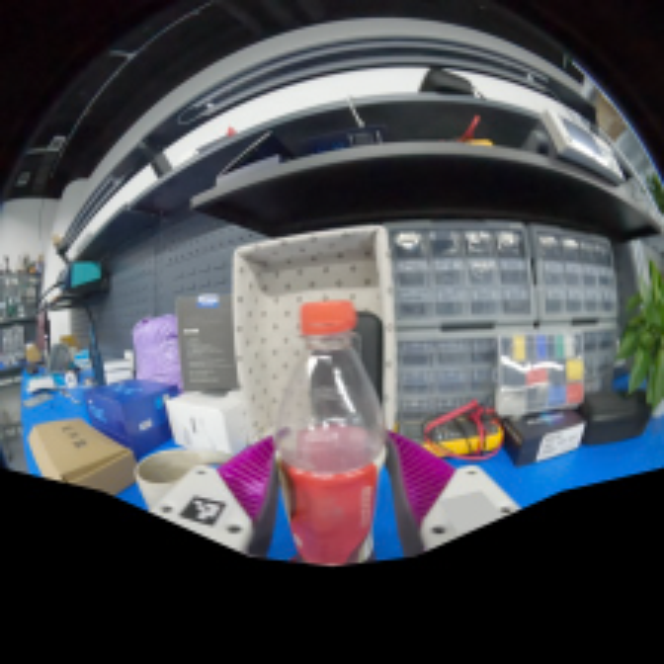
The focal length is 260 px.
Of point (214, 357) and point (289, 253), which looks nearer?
point (289, 253)

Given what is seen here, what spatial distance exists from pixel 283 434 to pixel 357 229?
301 millimetres

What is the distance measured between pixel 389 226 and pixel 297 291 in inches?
7.76

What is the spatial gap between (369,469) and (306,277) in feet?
1.242

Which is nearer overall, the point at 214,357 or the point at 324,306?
the point at 324,306

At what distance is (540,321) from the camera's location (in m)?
0.353

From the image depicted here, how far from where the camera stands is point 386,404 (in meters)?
0.348

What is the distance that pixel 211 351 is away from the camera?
1.533 feet

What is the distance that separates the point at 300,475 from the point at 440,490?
0.061m

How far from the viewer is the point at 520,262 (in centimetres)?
35.4

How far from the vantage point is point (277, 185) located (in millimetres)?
374

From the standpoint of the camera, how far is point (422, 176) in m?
0.339

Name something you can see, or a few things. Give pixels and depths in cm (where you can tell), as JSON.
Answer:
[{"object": "white pegboard panel", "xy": [283, 312], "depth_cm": 46.4}, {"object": "clear plastic bottle", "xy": [330, 416]}, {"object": "paper cup", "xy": [167, 475], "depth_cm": 19.4}, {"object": "black case", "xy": [615, 419]}, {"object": "blue table", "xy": [564, 475]}, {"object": "green plant", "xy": [644, 342]}]

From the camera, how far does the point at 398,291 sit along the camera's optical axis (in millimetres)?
424

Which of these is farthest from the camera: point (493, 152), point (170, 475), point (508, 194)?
point (508, 194)

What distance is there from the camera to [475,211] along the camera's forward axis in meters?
0.462

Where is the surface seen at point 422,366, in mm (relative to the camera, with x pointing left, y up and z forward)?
(-151, -60, 421)

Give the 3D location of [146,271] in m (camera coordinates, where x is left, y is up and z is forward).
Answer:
(0.765, 0.243, 0.833)
